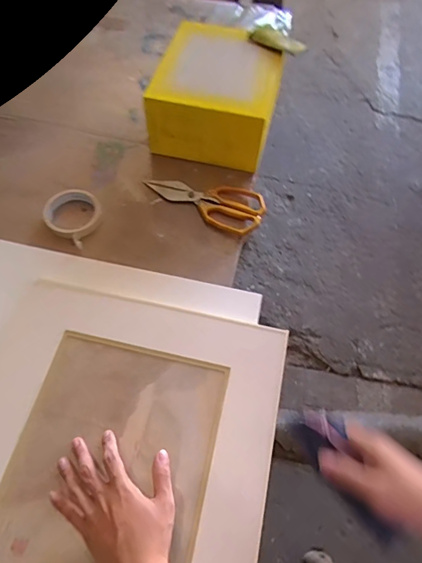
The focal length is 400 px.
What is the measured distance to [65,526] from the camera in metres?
0.470

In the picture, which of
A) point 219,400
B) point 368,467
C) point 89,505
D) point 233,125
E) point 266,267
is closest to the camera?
point 368,467

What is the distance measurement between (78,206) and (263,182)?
3.862 feet

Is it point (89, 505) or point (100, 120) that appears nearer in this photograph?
point (89, 505)

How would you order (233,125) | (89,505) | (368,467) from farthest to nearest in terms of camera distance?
(233,125) → (89,505) → (368,467)

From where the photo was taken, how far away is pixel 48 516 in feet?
1.558

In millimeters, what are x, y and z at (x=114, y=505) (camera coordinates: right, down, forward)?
(-108, 250, 451)

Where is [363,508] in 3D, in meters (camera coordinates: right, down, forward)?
(0.151, 0.226, 0.401)

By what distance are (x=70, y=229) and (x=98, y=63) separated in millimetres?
507

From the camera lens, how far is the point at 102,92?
0.892 m

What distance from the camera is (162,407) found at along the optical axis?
532 millimetres

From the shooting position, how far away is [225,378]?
56.6 centimetres

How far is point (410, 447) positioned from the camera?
1234mm

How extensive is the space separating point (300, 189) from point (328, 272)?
42.5 centimetres

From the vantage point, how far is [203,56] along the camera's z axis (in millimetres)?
746

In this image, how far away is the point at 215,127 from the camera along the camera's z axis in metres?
0.708

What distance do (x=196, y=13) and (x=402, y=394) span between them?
129.4 cm

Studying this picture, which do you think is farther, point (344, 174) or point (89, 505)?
point (344, 174)

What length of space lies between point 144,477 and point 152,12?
43.64 inches

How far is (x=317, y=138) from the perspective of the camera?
1913 millimetres

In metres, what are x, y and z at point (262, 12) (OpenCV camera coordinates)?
(0.134, -0.701, 1.051)

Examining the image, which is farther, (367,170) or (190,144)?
(367,170)

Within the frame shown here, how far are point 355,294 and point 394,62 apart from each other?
1.549 metres
